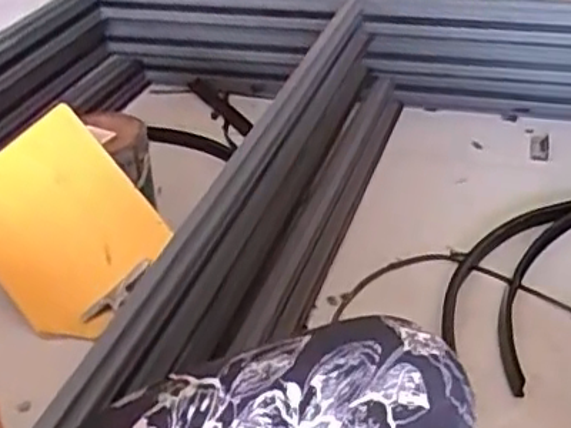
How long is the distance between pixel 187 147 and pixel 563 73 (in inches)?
29.47

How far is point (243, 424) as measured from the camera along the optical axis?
415mm

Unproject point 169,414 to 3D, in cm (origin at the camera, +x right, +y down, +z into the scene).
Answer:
(-6.1, 10.6, 42.4)

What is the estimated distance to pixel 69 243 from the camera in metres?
1.140

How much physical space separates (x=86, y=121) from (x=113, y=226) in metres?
0.208

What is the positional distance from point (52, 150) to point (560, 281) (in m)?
0.756

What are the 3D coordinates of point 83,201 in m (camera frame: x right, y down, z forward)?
(-0.290, -0.017, 1.156)

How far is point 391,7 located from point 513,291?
28.69 inches

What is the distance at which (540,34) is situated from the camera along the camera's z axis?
1.524 m

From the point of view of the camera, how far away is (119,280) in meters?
1.123

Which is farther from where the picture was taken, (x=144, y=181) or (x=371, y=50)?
(x=371, y=50)

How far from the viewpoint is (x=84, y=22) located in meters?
1.802

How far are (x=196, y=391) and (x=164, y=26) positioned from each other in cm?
147.6

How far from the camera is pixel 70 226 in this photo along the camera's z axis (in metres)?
1.147

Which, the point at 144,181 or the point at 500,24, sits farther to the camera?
the point at 500,24

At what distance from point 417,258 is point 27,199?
1.909 ft

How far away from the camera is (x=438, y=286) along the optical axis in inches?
47.89

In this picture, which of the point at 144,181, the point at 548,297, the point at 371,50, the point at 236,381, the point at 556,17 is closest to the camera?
the point at 236,381

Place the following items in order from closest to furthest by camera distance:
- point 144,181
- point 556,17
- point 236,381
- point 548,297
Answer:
point 236,381 < point 548,297 < point 144,181 < point 556,17

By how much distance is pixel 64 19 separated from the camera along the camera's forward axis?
5.978 ft

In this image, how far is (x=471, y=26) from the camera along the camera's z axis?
5.127 ft

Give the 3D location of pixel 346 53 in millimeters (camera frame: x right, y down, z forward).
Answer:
(129, -342, 1707)

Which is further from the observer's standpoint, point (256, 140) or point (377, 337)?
point (256, 140)
